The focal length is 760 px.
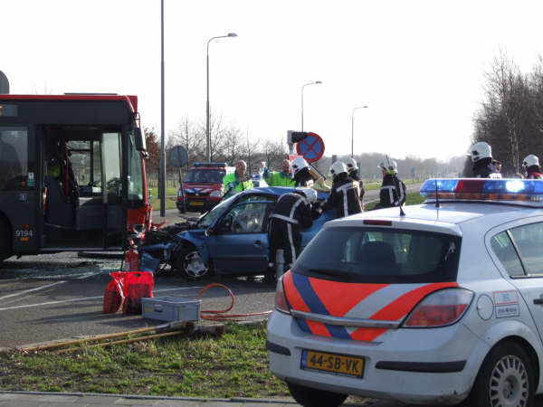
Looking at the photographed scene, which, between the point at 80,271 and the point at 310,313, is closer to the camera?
the point at 310,313

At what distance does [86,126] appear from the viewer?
1473 cm

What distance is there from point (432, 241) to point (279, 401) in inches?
67.9

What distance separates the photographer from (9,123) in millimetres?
14422

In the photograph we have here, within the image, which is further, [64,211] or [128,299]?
[64,211]

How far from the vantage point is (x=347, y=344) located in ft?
16.0

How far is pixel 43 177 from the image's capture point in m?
14.5

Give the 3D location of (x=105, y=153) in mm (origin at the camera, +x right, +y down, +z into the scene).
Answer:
(-3293, -996, 15062)

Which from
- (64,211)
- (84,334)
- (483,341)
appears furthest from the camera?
(64,211)

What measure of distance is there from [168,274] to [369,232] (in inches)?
329

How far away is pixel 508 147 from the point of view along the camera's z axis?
41.9 metres

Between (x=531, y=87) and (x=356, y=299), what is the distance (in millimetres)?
42117

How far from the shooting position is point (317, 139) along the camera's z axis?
1496 cm

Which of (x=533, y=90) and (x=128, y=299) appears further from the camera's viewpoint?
(x=533, y=90)

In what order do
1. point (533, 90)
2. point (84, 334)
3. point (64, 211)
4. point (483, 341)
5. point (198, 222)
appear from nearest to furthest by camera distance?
point (483, 341) < point (84, 334) < point (198, 222) < point (64, 211) < point (533, 90)

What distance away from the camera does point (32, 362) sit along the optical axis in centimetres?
690

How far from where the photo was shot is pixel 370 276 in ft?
16.6

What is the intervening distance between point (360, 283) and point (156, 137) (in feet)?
174

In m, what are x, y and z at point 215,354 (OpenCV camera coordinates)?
(-0.53, 1.44, 7.20)

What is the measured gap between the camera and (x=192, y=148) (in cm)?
5625

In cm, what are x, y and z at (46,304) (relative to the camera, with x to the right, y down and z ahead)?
(-310, 139, 1048)

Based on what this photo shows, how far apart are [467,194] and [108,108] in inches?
381

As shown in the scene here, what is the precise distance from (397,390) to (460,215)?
1.42 m
